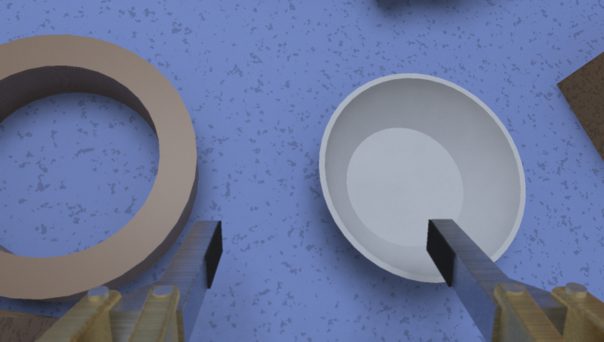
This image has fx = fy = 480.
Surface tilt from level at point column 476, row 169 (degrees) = 51
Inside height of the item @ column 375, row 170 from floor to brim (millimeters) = 22
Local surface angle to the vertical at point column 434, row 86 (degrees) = 24
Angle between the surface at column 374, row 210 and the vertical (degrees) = 90
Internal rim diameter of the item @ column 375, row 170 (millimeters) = 87
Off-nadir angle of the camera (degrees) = 20
